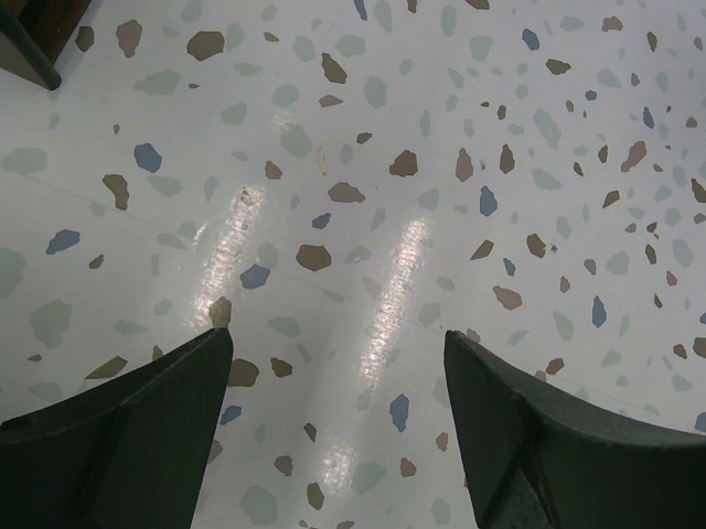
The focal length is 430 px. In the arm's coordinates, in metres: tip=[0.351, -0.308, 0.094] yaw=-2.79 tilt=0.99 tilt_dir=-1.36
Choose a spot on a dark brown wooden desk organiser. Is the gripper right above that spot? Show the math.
Dark brown wooden desk organiser: at (38, 28)
Where the gripper would land: (310, 334)
Offset right in the picture: about -0.133 m
Offset up in the picture: about 0.143 m
Picture right, in the arm's axes = (cos(yaw), sin(yaw)) = (cos(-2.79), sin(-2.79)) = (-0.939, -0.344)
Picture up, in the arm's axes = (-sin(yaw), cos(yaw)) = (0.344, -0.939)
Move = offset right * picture right + offset up * picture up = -0.133 * (-0.939, -0.344) + 0.143 * (0.344, -0.939) = (0.174, -0.089) m
Target = tip + move = (0.351, -0.308) + (0.174, -0.089) = (0.525, -0.397) m
Length of the move = sqrt(0.174^2 + (-0.089)^2) = 0.195 m
Lined up (within 0.02 m)? 0.195 >= 0.02, so no
